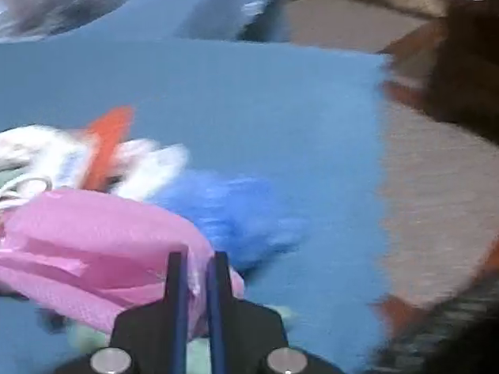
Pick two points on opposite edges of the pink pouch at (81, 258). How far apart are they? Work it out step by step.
Physical size ≈ 3.9 cm
Edges: (72, 320), (91, 192)
Size in the image = √((91 - 72)² + (320 - 192)²) = 129 px
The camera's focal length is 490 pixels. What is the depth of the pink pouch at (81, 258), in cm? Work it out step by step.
Distance = focal length · physical size / size in the image = 490 · 3.9 / 129 = 14.8 cm
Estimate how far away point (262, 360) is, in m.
0.08
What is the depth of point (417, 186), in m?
1.07
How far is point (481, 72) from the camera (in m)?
1.09
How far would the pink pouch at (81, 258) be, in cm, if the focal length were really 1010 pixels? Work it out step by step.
Distance = focal length · physical size / size in the image = 1010 · 3.9 / 129 = 30.5 cm
